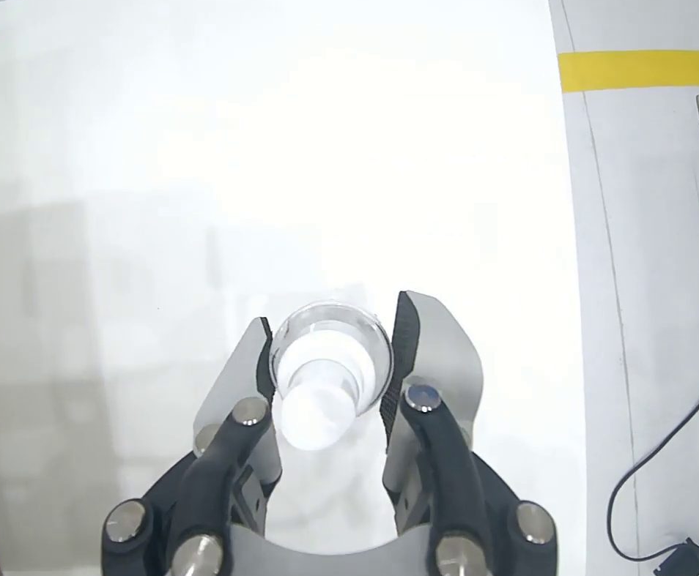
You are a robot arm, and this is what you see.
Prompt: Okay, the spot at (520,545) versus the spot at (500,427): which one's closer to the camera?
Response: the spot at (520,545)

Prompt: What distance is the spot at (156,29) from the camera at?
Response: about 21.9 centimeters

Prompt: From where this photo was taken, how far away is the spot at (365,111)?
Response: about 21.9 centimeters

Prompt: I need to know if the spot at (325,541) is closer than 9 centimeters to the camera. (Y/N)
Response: N

